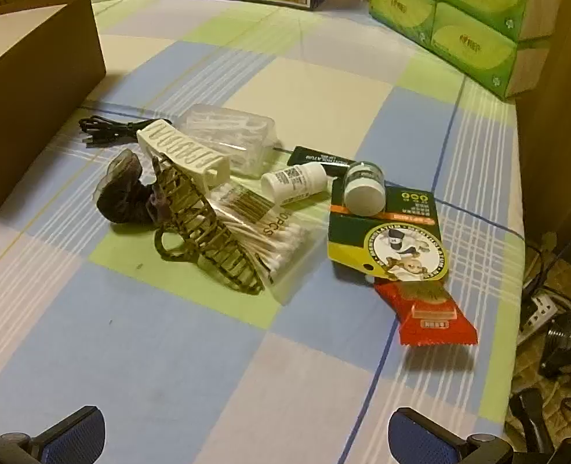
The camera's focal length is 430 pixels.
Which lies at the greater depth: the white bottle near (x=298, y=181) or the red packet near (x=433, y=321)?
The white bottle is deeper.
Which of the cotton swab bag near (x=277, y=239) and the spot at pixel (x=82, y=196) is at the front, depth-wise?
The cotton swab bag near (x=277, y=239) is the nearer one.
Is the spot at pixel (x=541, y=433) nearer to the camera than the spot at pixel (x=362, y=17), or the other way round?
The spot at pixel (x=541, y=433) is nearer the lens.
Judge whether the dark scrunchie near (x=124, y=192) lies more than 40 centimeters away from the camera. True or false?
False.
